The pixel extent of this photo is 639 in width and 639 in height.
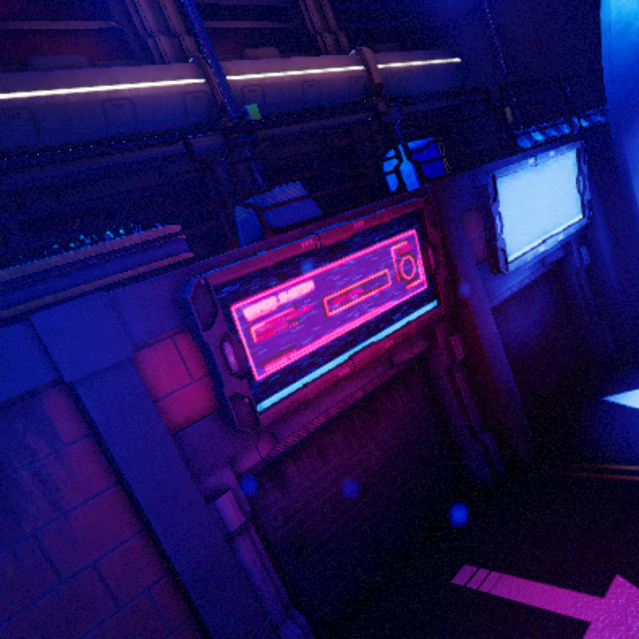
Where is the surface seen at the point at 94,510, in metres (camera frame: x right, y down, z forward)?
(-1.93, 1.69, 4.58)

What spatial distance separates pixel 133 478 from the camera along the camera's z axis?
14.9 feet

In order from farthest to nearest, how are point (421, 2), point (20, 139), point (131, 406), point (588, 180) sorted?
point (421, 2)
point (588, 180)
point (20, 139)
point (131, 406)

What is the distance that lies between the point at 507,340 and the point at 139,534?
744 cm

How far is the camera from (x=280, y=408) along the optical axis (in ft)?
17.6

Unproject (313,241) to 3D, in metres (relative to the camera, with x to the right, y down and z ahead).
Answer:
(-0.03, -0.79, 5.64)

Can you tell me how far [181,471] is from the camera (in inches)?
188

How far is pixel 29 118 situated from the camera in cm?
969

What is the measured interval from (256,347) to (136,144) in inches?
86.1

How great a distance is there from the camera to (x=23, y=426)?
4.41 meters

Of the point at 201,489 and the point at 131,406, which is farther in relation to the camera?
the point at 201,489

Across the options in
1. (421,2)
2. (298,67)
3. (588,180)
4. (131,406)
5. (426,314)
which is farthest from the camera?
(421,2)

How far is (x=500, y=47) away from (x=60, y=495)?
17.7 m

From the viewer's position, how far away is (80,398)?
14.6ft

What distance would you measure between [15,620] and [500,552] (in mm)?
5415

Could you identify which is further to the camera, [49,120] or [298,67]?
[298,67]

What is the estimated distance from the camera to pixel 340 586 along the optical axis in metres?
6.60

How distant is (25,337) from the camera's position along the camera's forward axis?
4.28 m

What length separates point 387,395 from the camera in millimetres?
7642

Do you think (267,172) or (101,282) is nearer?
(101,282)

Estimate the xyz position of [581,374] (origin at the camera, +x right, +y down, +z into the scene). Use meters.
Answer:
(5.89, 1.26, 10.95)

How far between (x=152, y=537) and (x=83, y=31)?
36.1ft

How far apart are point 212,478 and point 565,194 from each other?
8323 mm
